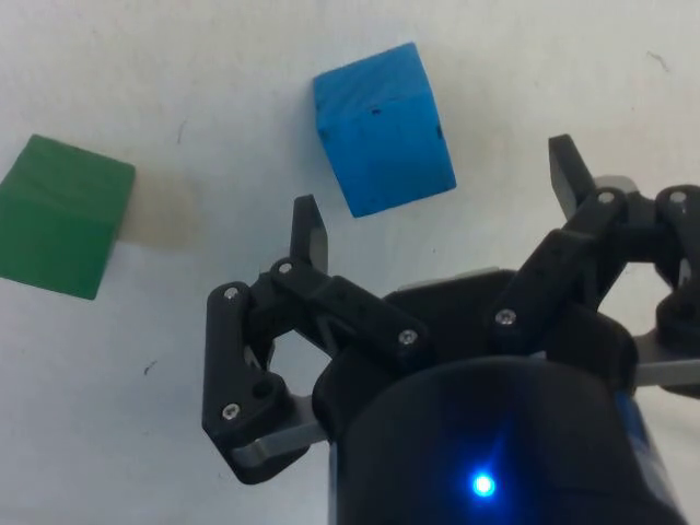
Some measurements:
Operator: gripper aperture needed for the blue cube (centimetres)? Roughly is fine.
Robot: 5 cm
